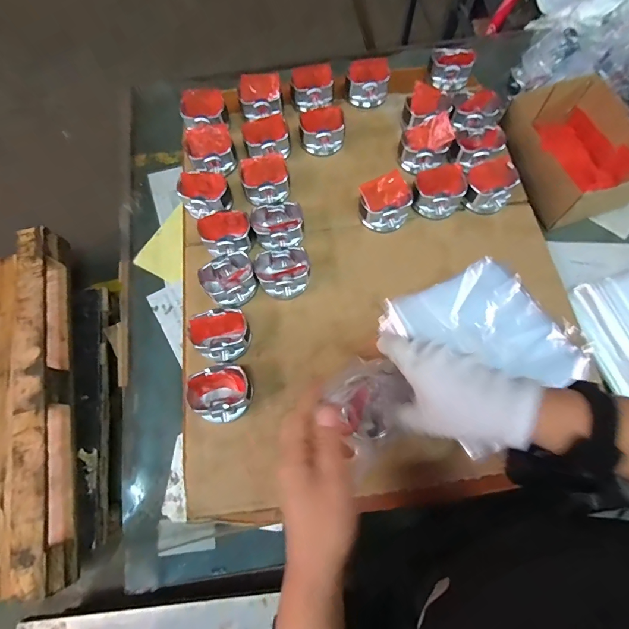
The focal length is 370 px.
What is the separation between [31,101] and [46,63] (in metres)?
0.215

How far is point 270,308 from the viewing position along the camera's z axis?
50.8cm

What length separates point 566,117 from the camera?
641 millimetres

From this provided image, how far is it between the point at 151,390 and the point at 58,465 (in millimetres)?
821

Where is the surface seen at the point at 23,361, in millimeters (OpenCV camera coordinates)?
(-850, 138, 1085)

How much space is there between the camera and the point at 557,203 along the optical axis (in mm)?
562

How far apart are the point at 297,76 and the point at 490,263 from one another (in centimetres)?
42.7

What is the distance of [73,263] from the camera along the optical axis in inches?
51.33

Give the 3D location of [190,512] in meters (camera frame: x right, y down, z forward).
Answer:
(-0.139, 0.222, 0.417)

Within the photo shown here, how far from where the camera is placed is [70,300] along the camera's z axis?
49.40 inches

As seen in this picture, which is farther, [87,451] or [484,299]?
[87,451]

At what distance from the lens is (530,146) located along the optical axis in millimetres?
570

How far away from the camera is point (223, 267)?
1.633 feet

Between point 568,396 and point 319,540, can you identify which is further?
point 568,396

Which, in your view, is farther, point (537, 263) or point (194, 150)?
point (194, 150)

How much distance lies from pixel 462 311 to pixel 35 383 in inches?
45.90

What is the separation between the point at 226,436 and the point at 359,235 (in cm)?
32.2

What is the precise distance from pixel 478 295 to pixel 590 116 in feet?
1.337

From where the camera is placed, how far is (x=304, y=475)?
0.912ft

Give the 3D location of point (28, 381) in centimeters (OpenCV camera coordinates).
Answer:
(-81.2, 19.2, 105.6)

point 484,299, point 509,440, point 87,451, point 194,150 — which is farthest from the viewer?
point 87,451

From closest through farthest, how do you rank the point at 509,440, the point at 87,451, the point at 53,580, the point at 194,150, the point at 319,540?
1. the point at 319,540
2. the point at 509,440
3. the point at 194,150
4. the point at 53,580
5. the point at 87,451

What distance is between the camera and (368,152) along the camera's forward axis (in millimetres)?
593
